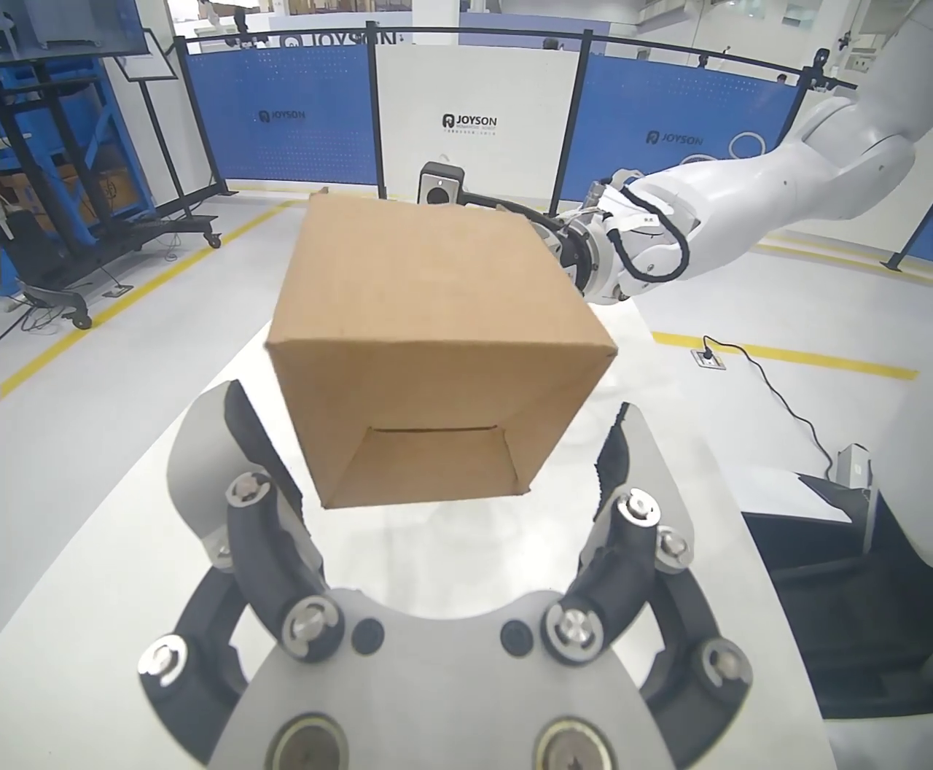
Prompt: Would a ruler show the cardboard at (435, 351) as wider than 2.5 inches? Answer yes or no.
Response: yes

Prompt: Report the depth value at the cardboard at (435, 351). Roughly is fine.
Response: roughly 3 inches

